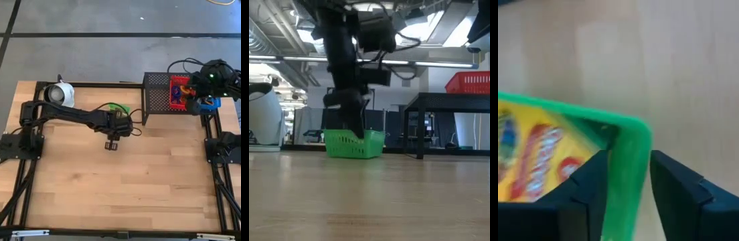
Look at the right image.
I need the distance between the fingertips and the yellow-green box @ 519,161. 0.078 m
